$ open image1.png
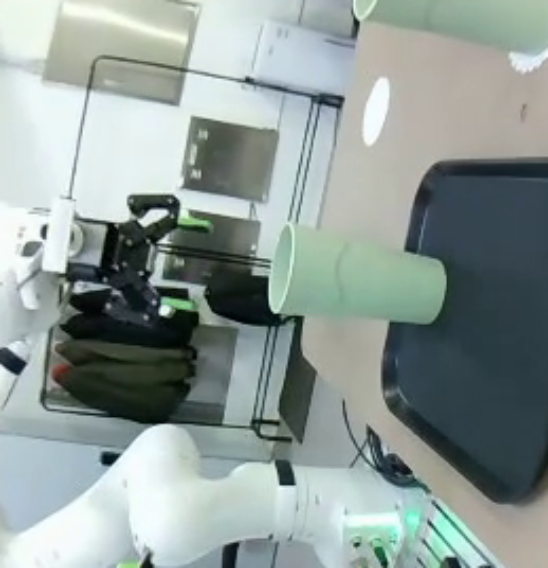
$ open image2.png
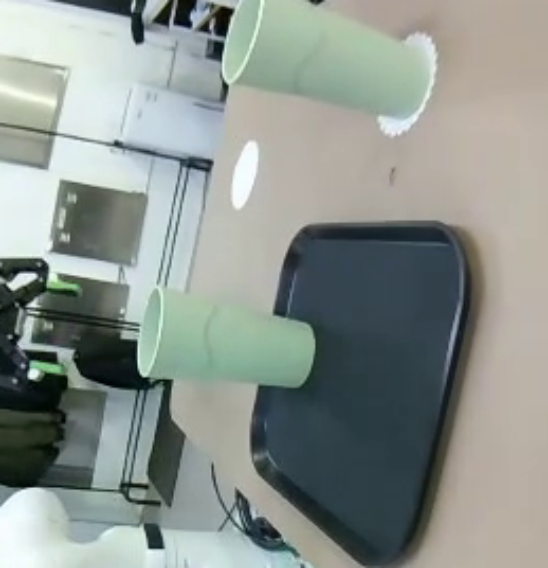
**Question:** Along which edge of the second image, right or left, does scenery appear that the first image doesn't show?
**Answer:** right

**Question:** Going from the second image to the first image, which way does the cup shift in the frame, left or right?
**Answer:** right

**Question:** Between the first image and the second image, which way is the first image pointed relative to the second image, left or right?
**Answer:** left

